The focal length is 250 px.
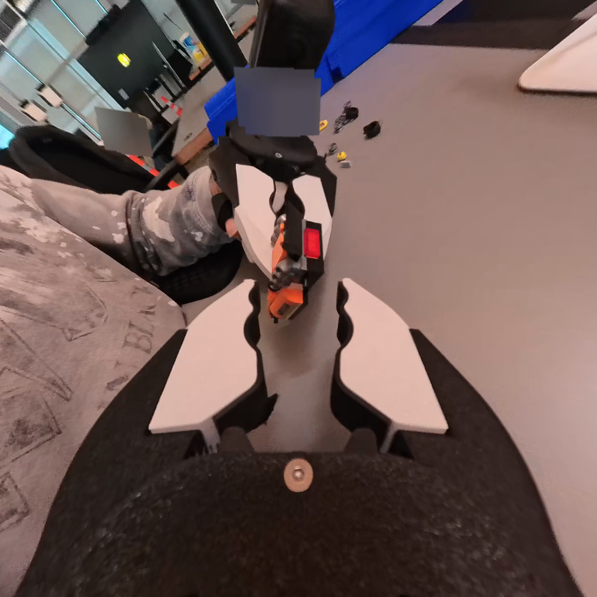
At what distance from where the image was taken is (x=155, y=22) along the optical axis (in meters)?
4.07

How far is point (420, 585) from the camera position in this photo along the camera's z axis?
0.122ft

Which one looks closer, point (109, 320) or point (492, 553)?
point (492, 553)

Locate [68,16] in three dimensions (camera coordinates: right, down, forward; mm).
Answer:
(-3848, -4722, 4187)

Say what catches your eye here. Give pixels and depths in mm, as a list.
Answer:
- blue plastic bin (355,42): 492 mm

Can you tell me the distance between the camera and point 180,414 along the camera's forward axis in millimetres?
64

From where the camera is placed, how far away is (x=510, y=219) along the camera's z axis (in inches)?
8.02

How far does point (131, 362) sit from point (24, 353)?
0.08m

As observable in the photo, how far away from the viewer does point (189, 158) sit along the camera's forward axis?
0.73 m

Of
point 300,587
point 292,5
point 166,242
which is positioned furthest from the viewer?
point 166,242

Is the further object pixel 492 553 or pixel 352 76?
pixel 352 76

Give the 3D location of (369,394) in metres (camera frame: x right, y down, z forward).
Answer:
(0.020, 0.027, 0.069)

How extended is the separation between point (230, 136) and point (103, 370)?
0.23m

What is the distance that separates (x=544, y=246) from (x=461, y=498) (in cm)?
21.3

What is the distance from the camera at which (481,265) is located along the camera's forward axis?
19.7cm

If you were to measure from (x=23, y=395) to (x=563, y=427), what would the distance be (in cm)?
35.0

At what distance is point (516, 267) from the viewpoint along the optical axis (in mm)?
183

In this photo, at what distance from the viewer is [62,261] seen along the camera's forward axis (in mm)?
266
